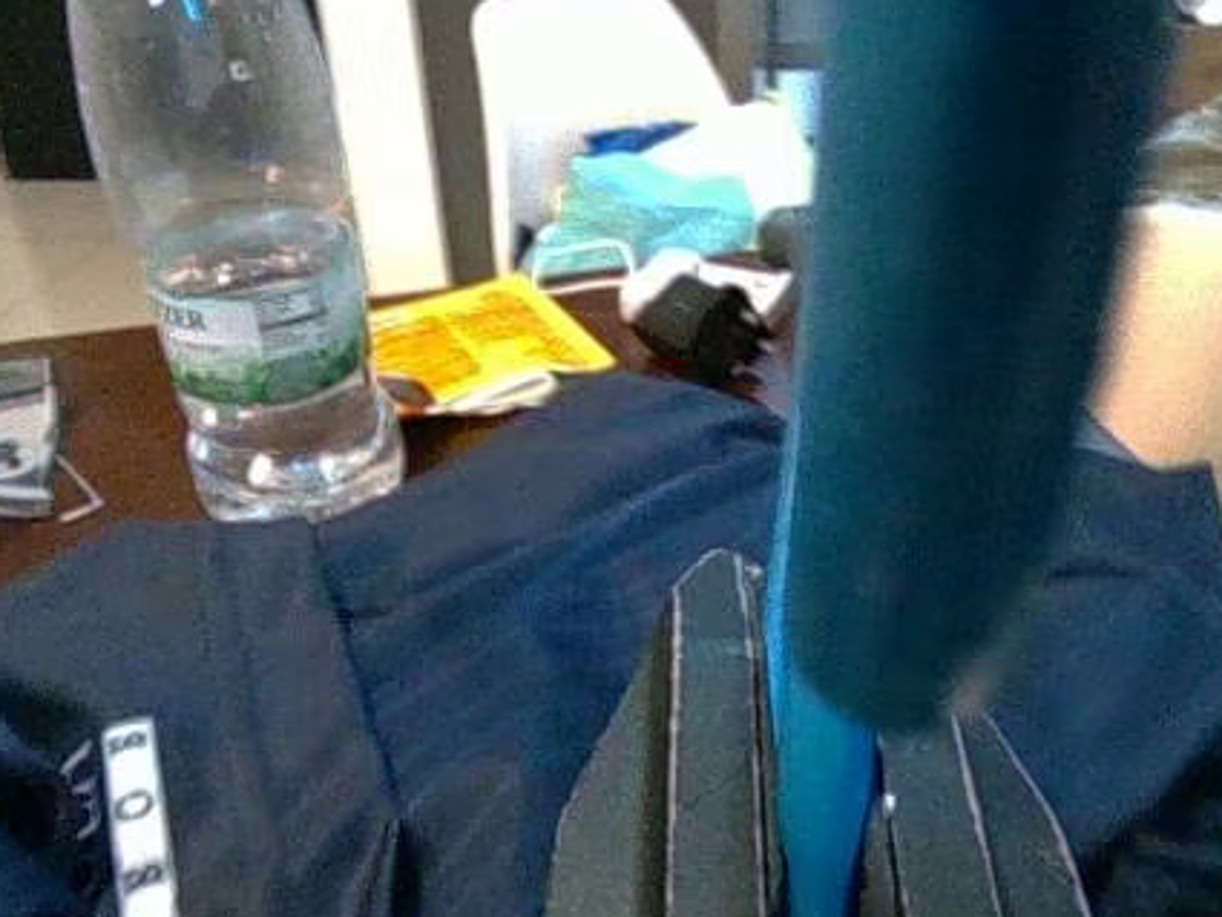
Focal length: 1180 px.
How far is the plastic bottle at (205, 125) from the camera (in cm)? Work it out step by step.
True span ≈ 6.7 cm
Opposite edges: (90, 148), (333, 101)
Apparent span = √((333 - 90)² + (148 - 101)²) = 248 px
Depth = focal length · true span / apparent span = 1180 · 6.7 / 248 = 31.9 cm
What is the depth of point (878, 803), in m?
0.07
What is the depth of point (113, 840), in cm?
23.6
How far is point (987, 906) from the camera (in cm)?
6.8
